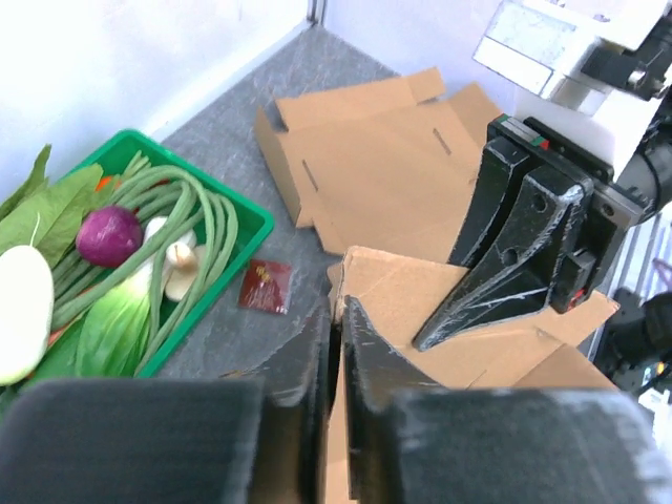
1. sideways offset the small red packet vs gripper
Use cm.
9.9 cm to the left
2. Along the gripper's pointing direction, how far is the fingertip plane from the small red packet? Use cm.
approximately 23.3 cm
